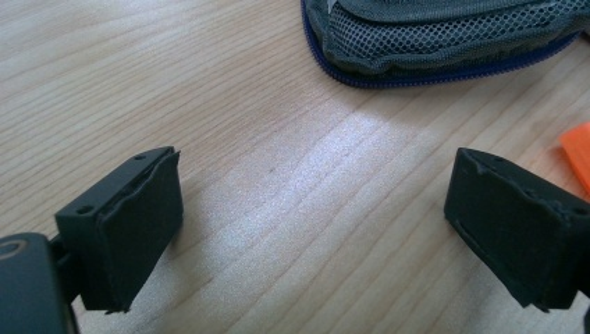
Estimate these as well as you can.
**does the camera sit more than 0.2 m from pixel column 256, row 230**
no

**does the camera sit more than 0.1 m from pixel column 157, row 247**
no

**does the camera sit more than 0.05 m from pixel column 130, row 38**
yes

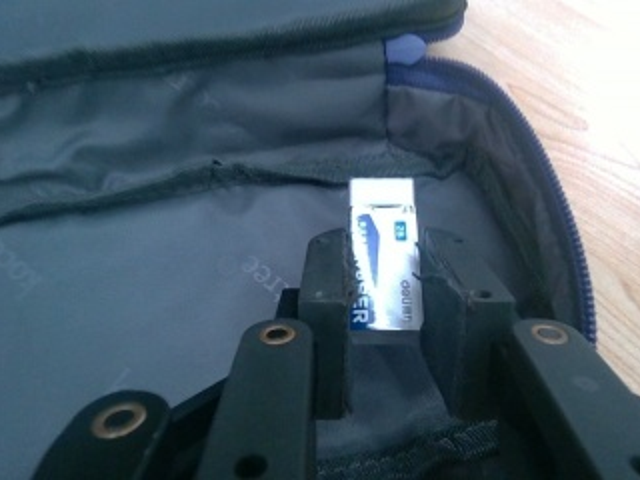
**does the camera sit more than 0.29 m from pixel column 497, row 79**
no

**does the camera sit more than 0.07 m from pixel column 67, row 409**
yes

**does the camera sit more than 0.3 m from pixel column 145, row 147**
no

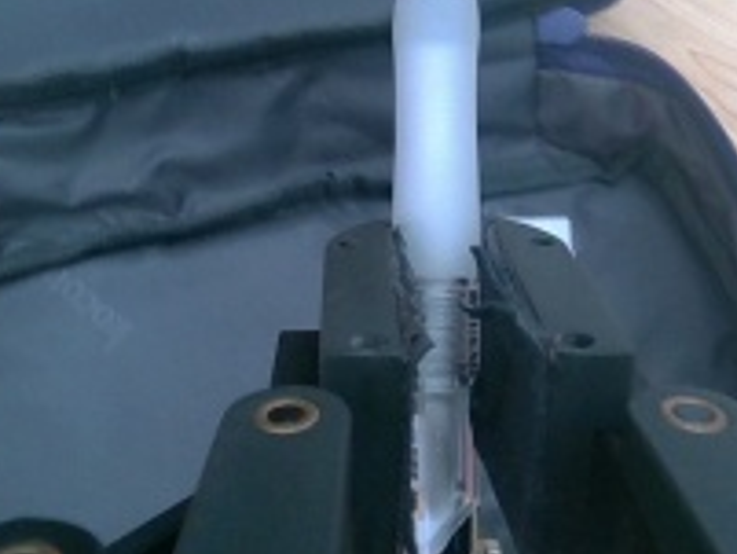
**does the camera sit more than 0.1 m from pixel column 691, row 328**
yes

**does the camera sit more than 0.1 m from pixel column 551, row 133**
yes

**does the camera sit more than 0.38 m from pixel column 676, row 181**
no

